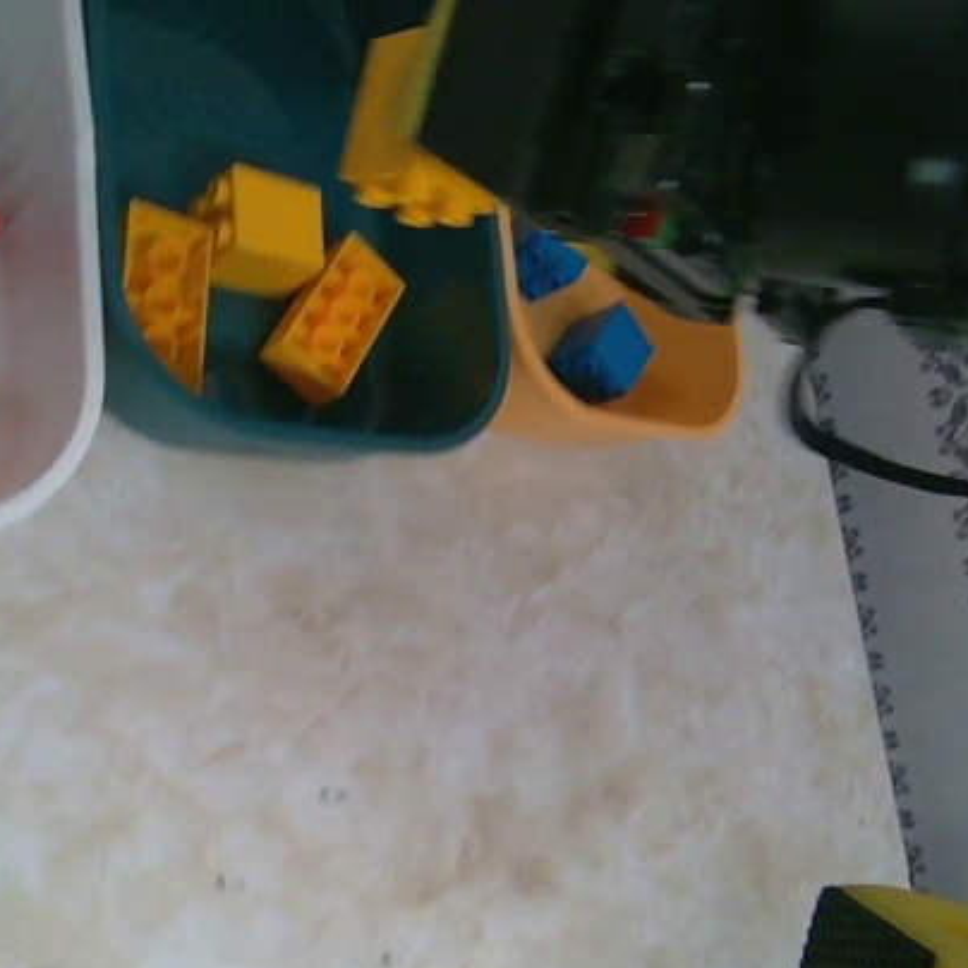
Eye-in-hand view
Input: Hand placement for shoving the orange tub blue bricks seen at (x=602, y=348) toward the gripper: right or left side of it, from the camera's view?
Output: Right
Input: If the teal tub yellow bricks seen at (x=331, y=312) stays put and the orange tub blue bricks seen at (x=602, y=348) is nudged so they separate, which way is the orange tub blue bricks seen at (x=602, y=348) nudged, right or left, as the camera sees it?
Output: Right
